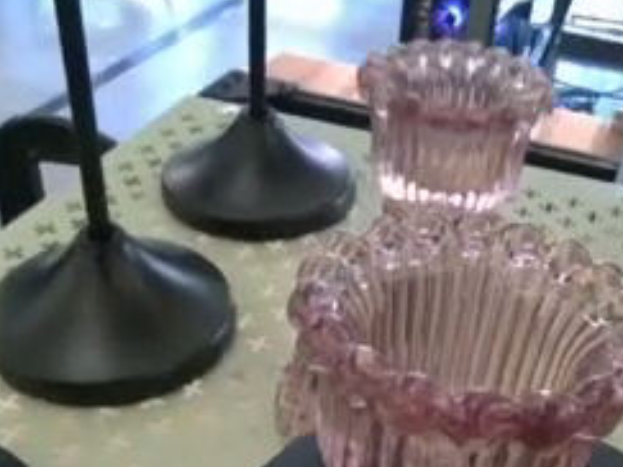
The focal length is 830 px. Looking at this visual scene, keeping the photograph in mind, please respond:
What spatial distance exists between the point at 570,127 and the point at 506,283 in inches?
25.20

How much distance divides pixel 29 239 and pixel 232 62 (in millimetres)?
3016

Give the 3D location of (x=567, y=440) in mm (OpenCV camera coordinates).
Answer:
(24, 19, 75)

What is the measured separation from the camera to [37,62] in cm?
316.3

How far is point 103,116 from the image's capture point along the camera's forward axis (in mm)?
2795

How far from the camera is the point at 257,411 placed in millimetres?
214

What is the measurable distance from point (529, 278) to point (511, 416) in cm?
3.1

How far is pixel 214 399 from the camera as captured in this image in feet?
0.72

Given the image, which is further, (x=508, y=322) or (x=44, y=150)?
(x=44, y=150)

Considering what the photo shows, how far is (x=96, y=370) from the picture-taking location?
0.21 metres

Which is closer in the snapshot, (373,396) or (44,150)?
(373,396)

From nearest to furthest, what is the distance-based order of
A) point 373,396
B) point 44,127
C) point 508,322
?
point 373,396
point 508,322
point 44,127

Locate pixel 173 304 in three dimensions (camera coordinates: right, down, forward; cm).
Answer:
(-3.9, 2.0, 23.8)

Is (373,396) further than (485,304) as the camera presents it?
No

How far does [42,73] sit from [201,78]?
55.8cm

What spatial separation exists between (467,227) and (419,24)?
2753 mm

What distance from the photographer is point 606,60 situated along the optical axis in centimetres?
291.6

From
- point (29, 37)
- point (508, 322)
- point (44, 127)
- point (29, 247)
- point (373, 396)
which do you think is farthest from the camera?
point (29, 37)

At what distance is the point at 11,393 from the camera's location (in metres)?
0.22

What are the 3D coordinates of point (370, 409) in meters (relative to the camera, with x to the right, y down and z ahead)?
(0.006, 0.016, 0.076)

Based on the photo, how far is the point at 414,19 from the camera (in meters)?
2.76

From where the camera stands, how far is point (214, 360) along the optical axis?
230 millimetres

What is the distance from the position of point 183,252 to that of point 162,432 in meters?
0.07
